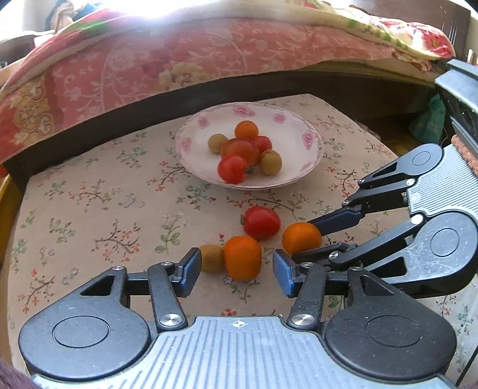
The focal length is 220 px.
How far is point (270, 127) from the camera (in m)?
0.317
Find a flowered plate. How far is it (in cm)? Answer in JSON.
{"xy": [294, 138], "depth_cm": 29.8}
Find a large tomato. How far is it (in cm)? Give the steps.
Pixel: (261, 223)
Opposite edges: (243, 222), (280, 222)
Span in the image = 280 - 243 = 37 px
True span ≈ 3.4 cm
Depth = focal length · true span / span in the image = 220 · 3.4 / 37 = 20.2 cm
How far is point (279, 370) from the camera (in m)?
0.038
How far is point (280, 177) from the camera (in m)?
0.253
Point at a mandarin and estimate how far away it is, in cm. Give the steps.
Pixel: (243, 253)
Opposite edges: (241, 236), (244, 280)
Span in the image = √((244 - 241)² + (280 - 236)²) = 44 px
True span ≈ 3.6 cm
Depth = focal length · true span / span in the image = 220 · 3.6 / 44 = 18.0 cm
